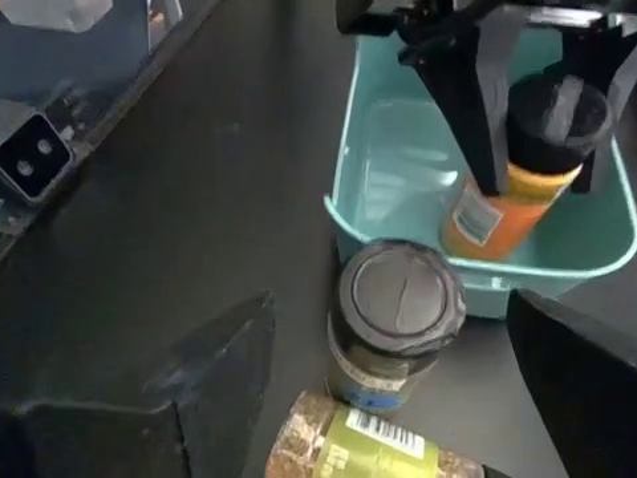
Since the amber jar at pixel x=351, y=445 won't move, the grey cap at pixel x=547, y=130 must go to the left in the image to meet it.
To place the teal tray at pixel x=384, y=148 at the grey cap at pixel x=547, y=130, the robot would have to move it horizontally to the right in the image.
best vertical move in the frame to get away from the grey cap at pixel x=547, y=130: down
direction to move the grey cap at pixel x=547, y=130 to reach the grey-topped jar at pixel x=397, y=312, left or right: left
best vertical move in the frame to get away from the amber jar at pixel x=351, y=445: up
